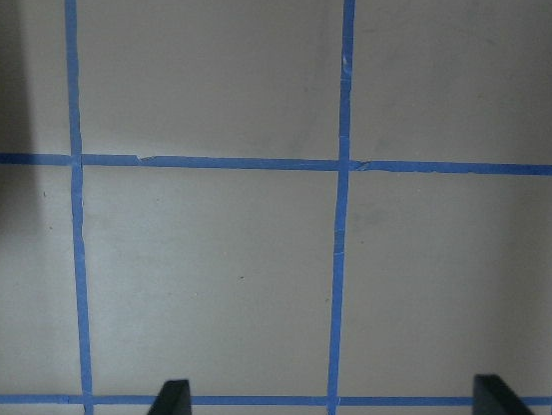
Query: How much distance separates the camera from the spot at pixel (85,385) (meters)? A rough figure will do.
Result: 0.47
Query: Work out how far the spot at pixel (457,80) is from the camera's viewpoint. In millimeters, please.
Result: 424
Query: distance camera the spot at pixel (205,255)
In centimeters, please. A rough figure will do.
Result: 45
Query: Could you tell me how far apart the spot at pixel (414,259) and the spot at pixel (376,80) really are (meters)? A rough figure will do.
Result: 0.17
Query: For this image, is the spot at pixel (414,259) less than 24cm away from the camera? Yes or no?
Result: No
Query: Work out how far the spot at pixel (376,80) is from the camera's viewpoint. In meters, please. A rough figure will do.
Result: 0.42
